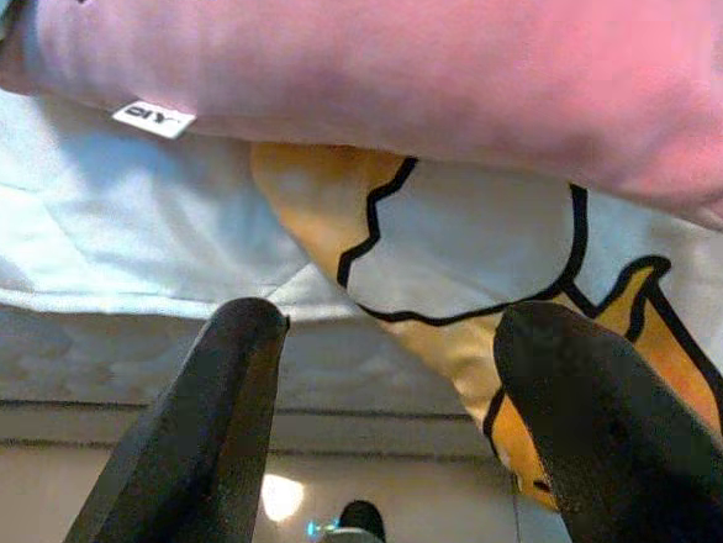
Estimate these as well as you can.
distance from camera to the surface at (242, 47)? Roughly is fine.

0.15 m.

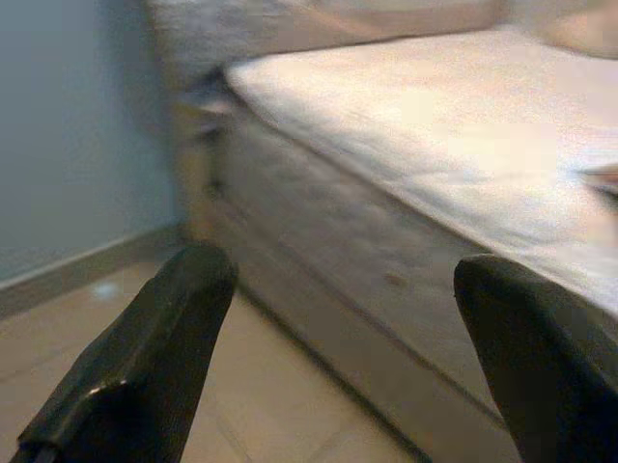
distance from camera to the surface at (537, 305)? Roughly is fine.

0.07 m.

